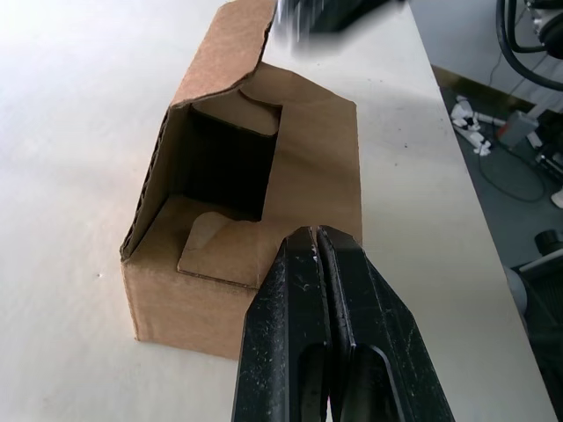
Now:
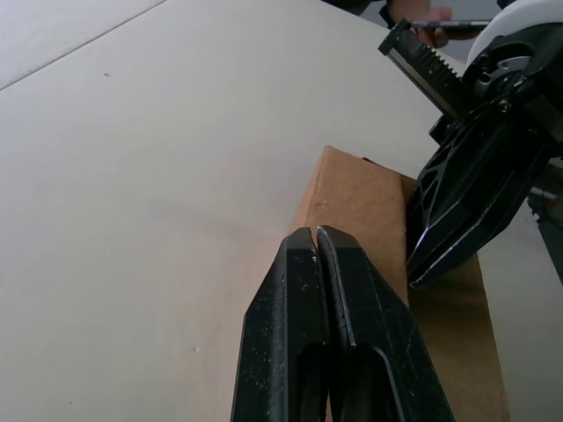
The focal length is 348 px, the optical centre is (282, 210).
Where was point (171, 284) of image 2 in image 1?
[71, 222]
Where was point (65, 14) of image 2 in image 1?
out of view
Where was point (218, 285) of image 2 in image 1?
[121, 218]
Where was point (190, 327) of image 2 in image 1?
[91, 259]
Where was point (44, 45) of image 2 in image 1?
out of view
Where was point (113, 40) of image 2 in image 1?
out of view
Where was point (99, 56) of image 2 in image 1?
out of view
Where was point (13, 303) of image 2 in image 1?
out of view
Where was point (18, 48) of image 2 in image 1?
out of view
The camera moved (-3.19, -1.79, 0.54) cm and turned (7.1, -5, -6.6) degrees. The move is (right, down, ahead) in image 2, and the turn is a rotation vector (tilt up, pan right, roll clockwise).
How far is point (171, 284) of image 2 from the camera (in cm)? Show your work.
Match in image 1: (71, 222)
Lens distortion: small
Without the rotation = (71, 222) rotated by (-7.1, 5, 6.6) degrees = (107, 242)
Disparity in x = 107 − 171 = -64 px
Pixels from centre = 107 − 282 = -175 px
Depth = (focal length × move right − pixels from centre × move ahead) ÷ disparity = (348 × (-3.19) − (-175) × 0.54) ÷ (-64) = (-1110.12 − (-94.5)) ÷ (-64) = -1015.62 ÷ (-64) = 15.9 cm
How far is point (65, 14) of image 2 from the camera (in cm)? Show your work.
Match in image 1: out of view, so can't triangulate
Estimated depth ≈ 26.8 cm
